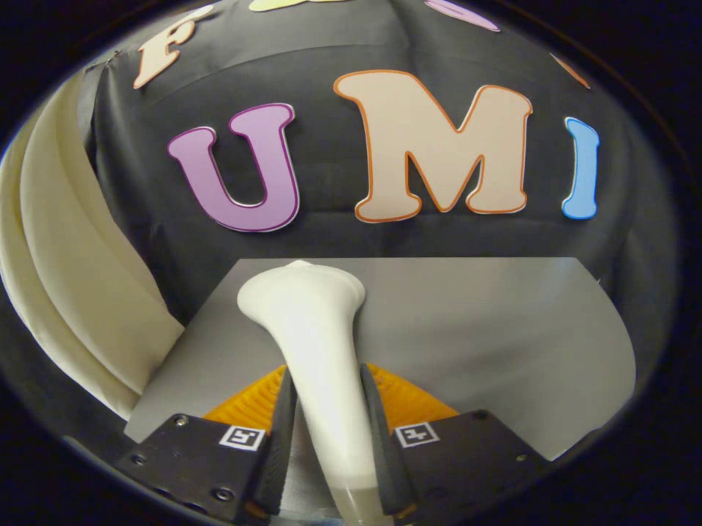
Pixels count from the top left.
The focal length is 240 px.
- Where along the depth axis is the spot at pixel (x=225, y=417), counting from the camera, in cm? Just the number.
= 6.7
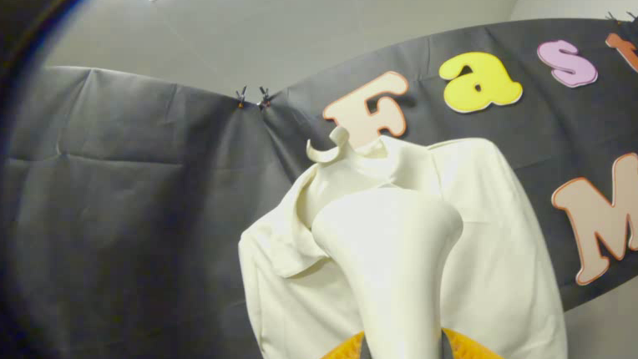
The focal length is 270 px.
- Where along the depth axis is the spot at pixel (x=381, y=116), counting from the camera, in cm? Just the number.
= 81.2
